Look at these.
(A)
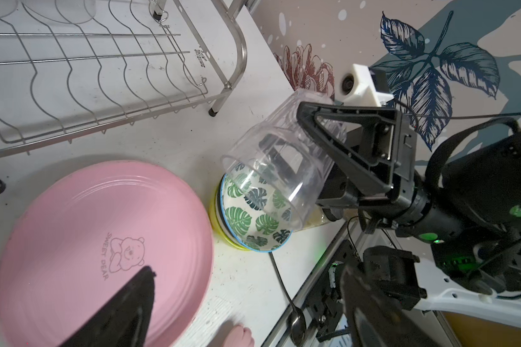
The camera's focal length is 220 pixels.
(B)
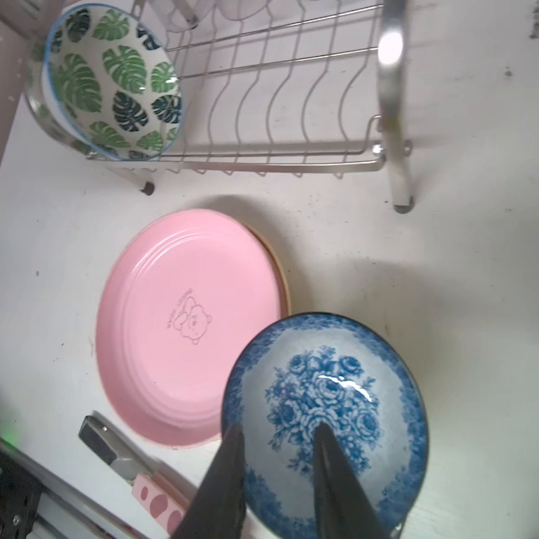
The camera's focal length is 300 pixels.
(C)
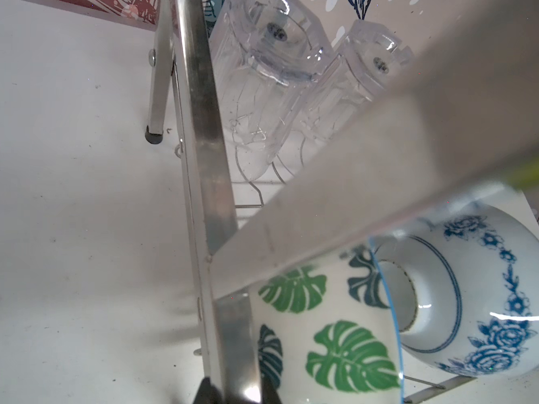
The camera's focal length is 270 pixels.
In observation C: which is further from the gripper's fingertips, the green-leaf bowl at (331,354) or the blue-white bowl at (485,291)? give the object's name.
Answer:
The blue-white bowl
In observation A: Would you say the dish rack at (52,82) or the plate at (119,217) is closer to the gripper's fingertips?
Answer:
The plate
